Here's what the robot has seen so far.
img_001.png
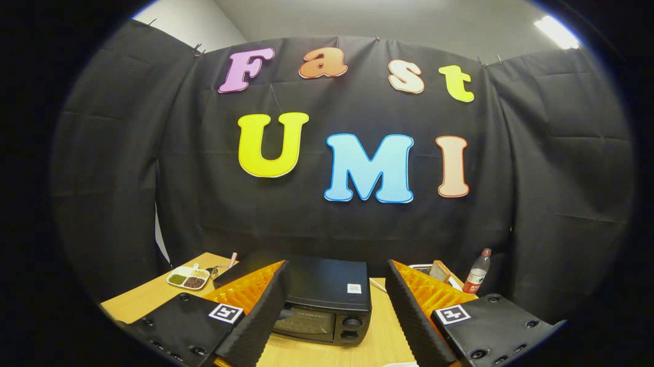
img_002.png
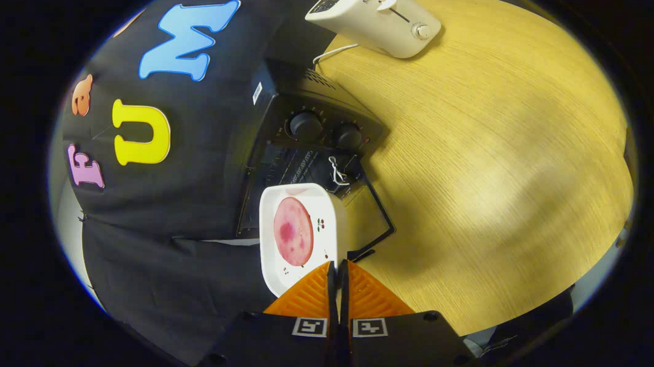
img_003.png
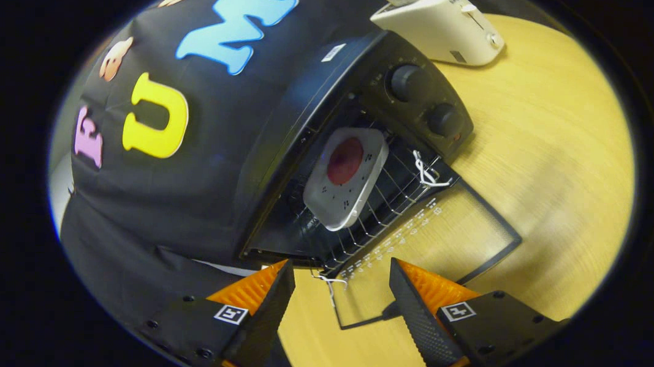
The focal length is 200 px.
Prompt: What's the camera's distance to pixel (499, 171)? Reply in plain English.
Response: Estimated at 16 cm.

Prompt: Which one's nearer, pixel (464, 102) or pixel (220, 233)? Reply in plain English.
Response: Pixel (464, 102) is the nearer one.

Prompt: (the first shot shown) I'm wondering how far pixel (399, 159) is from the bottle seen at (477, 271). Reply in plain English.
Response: Somewhere around 53 cm.

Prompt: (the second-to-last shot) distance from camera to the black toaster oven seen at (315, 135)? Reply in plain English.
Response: Estimated at 19 cm.

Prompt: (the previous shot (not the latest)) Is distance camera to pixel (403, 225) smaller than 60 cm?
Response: Yep.

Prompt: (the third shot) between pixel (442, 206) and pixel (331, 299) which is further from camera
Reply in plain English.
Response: My answer is pixel (331, 299).

